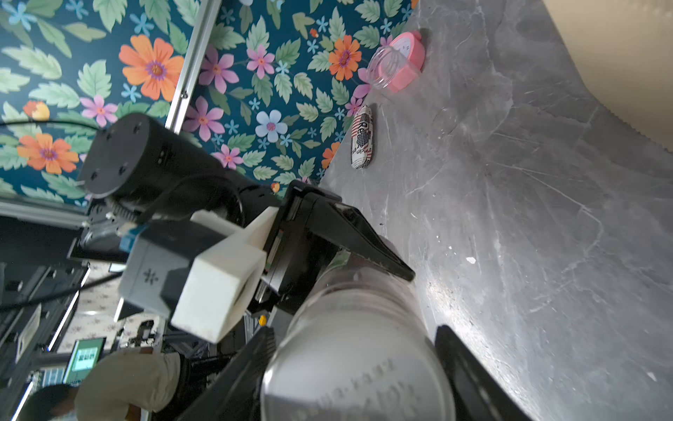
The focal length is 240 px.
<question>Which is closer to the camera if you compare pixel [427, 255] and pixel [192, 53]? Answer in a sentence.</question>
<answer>Pixel [427, 255] is nearer the lens.</answer>
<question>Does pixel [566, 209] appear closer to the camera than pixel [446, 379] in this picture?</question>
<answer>No.</answer>
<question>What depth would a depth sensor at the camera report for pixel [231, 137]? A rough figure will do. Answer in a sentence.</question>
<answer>It's 0.66 meters away.</answer>
